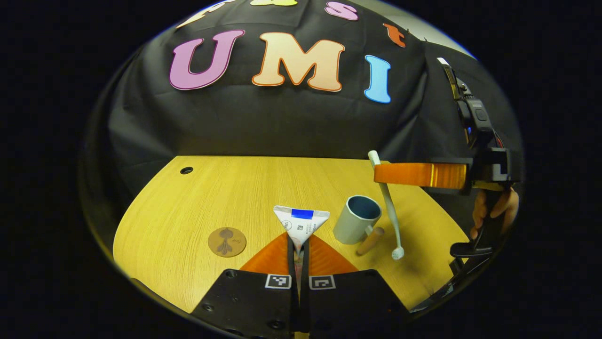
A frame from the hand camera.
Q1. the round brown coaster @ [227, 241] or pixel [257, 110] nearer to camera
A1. the round brown coaster @ [227, 241]

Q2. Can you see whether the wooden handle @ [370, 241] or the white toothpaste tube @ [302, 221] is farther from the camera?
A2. the wooden handle

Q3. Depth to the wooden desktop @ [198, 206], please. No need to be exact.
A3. 320 millimeters

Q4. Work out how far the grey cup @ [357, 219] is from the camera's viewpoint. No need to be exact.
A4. 228 millimeters

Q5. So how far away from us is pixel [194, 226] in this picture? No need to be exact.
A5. 262 millimeters

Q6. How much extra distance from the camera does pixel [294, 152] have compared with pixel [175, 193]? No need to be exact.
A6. 320 millimeters

